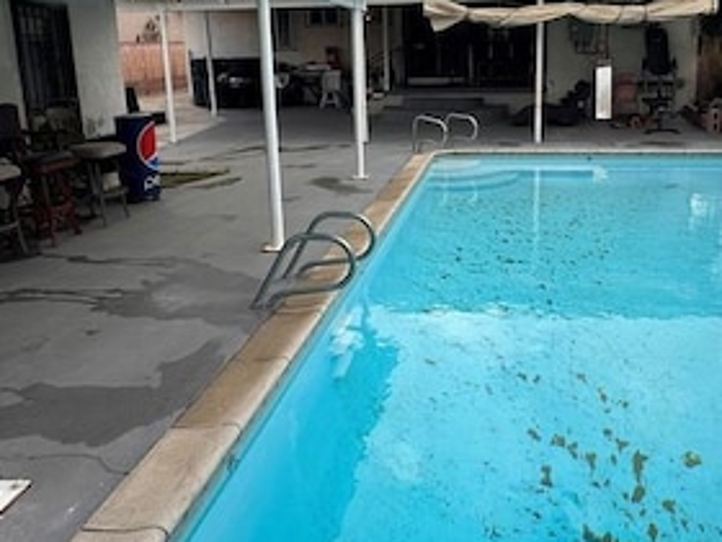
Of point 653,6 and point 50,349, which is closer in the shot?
point 50,349

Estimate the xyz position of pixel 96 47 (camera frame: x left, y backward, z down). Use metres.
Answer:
(3.68, -9.46, -3.18)

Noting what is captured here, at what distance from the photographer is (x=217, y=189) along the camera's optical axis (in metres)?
9.47

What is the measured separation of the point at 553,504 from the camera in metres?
3.73

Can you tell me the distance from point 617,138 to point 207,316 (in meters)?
10.5

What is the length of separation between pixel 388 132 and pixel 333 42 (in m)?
6.81

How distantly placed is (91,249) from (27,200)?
1.75m

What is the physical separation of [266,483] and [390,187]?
6.06 metres

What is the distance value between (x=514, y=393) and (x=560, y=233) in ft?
12.9

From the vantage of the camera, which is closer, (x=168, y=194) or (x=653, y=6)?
(x=168, y=194)

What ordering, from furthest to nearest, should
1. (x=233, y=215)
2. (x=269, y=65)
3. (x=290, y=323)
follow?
(x=233, y=215), (x=269, y=65), (x=290, y=323)

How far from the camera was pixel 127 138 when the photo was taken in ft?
27.8

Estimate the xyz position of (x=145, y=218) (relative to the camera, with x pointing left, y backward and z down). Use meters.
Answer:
(2.48, -8.05, -0.67)

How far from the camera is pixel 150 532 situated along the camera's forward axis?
2.90m

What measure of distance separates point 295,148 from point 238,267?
22.2ft

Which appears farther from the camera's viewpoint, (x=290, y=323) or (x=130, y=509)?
(x=290, y=323)

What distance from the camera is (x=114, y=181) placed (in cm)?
969

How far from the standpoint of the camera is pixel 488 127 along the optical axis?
14663 millimetres

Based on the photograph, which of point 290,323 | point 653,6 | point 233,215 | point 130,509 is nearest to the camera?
point 130,509

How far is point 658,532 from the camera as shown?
347 cm

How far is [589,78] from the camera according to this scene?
16.2 meters

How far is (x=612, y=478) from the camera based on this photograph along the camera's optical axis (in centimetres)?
389

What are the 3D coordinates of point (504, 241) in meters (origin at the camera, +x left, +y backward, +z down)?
(-1.75, -8.01, -0.39)
